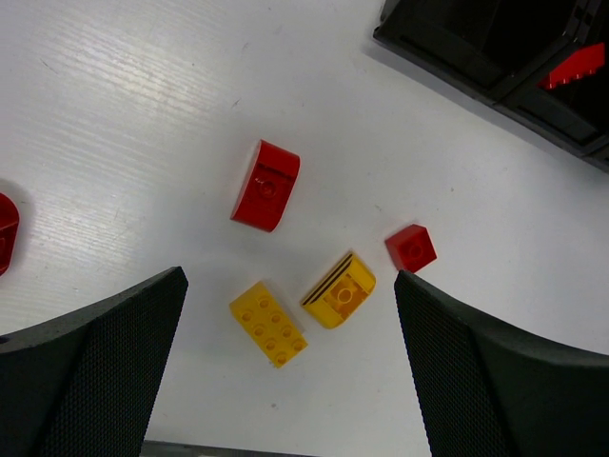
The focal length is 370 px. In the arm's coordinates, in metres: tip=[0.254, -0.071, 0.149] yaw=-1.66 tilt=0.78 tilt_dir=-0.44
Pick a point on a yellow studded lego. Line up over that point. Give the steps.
Yellow studded lego: at (259, 313)
Where the gripper would land: (236, 225)
Error right in the image ≈ 0.014 m
Error up in the image ≈ -0.066 m
Image right, in the arm's axes = (cos(yaw), sin(yaw)) = (cos(-1.66), sin(-1.66)) = (-0.089, -0.996)
Image up, in the arm's axes = (-sin(yaw), cos(yaw)) = (0.996, -0.089)
Move = error right × image right + error up × image up = 0.014 × (-0.089, -0.996) + (-0.066) × (0.996, -0.089) = (-0.067, -0.008) m
Target = tip + move = (0.254, -0.071) + (-0.067, -0.008) = (0.187, -0.079) m
Distance to move = √((-0.067)² + (-0.008)²) = 0.067 m
Lined up before the move (within 0.02 m)? 0.067 ≥ 0.02, so no
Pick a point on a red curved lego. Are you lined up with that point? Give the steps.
Red curved lego: at (263, 199)
Where the gripper would land: (236, 225)
Error right in the image ≈ 0.016 m
Error up in the image ≈ 0.022 m
Image right, in the arm's axes = (cos(yaw), sin(yaw)) = (cos(-1.66), sin(-1.66)) = (-0.089, -0.996)
Image up, in the arm's axes = (-sin(yaw), cos(yaw)) = (0.996, -0.089)
Move = error right × image right + error up × image up = 0.016 × (-0.089, -0.996) + 0.022 × (0.996, -0.089) = (0.020, -0.018) m
Target = tip + move = (0.254, -0.071) + (0.020, -0.018) = (0.274, -0.089) m
Distance to move = √(0.020² + (-0.018)²) = 0.027 m
Lined up (within 0.02 m)? 0.027 ≥ 0.02, so no
